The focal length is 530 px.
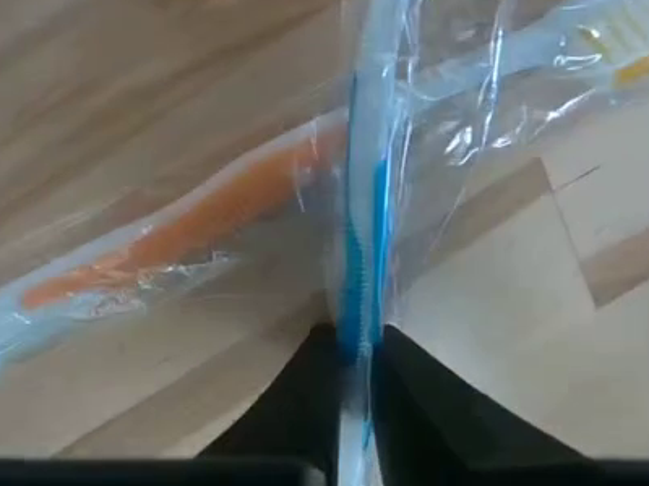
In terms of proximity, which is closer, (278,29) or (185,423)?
(278,29)

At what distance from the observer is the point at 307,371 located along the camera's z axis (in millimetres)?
81

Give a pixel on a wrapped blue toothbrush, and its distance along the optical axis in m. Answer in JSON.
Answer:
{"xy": [367, 164], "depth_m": 0.092}

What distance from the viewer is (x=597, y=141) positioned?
0.100m

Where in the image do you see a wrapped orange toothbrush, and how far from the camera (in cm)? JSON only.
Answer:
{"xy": [174, 245], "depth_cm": 9.1}

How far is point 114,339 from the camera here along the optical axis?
97 millimetres

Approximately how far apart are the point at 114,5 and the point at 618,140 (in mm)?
91

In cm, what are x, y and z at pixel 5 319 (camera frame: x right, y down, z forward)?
(-5.6, 1.4, 9.1)

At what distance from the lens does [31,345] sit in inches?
3.69

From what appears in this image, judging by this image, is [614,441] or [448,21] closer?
[448,21]

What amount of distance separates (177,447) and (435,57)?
93 mm

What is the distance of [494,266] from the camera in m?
0.108

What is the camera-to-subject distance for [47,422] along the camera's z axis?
0.334 ft

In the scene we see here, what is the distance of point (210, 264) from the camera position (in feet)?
0.310

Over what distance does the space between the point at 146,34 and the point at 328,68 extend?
0.028 metres

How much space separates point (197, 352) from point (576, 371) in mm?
90

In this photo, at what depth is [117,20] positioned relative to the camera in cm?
7.4

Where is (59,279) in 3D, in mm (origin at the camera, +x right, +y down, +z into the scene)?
(-46, 6, 89)

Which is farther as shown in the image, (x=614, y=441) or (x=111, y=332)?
(x=614, y=441)
